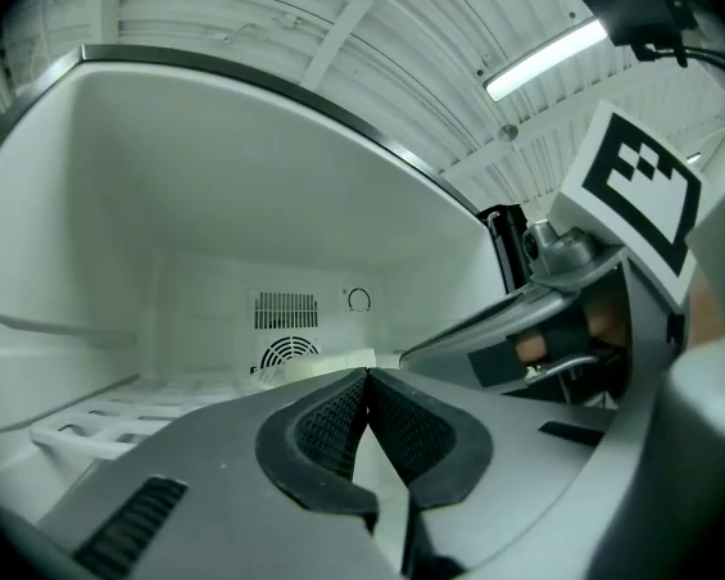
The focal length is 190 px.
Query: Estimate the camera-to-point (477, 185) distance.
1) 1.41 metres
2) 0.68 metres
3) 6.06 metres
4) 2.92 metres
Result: 4
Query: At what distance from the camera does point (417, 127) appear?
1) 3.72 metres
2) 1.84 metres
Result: 2
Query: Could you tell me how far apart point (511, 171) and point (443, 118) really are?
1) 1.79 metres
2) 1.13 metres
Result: 1
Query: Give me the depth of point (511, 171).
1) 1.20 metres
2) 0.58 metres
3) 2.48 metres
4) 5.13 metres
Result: 3
